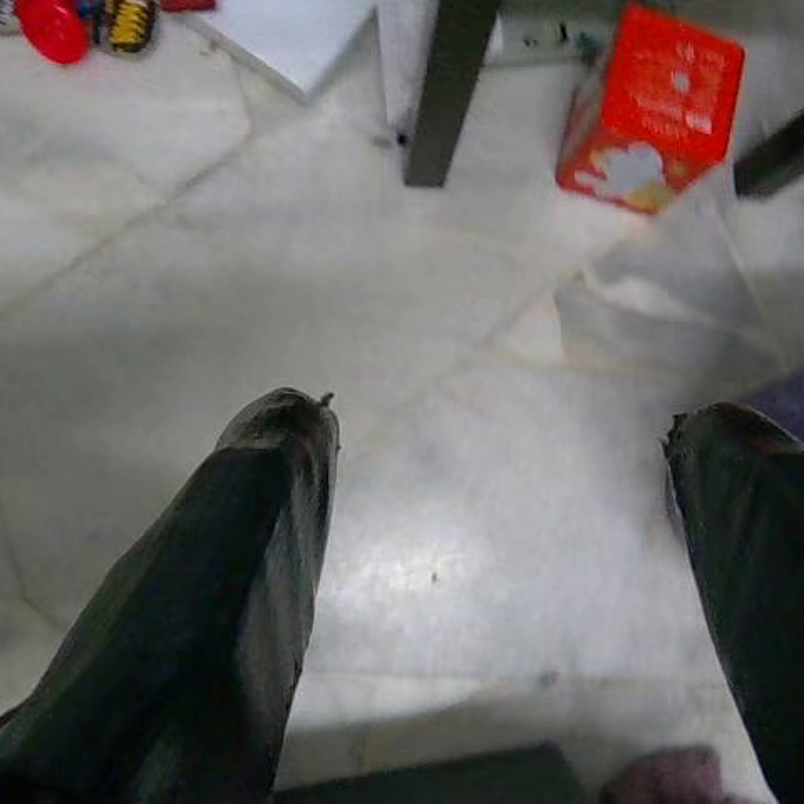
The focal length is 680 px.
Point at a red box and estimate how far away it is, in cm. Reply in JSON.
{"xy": [650, 106], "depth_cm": 55.5}
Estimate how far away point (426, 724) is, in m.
0.614
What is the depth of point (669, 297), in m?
0.678
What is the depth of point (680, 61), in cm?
56.2
